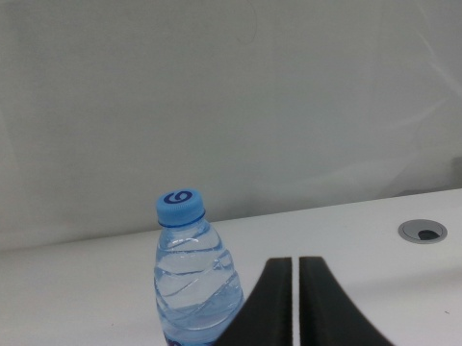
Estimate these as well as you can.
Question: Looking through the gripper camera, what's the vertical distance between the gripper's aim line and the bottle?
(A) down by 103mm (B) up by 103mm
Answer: A

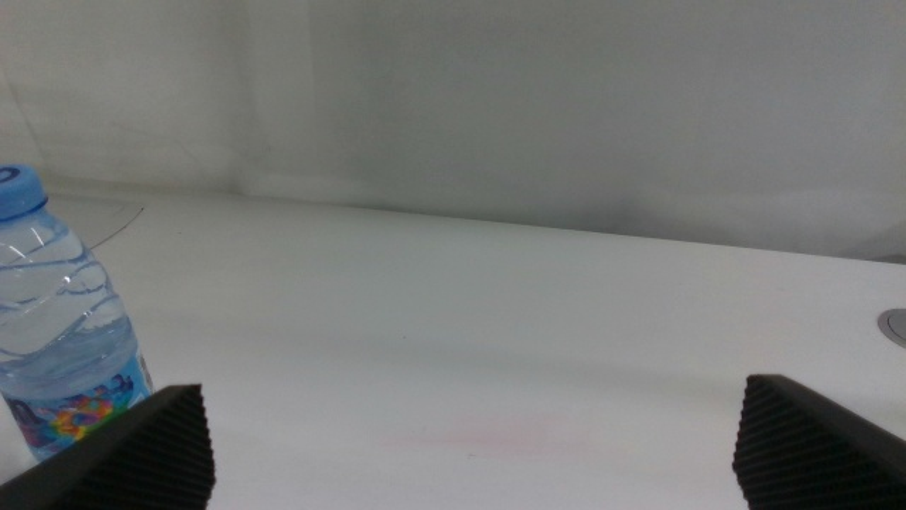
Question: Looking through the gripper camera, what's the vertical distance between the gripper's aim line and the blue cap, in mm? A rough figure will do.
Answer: Up by 3mm

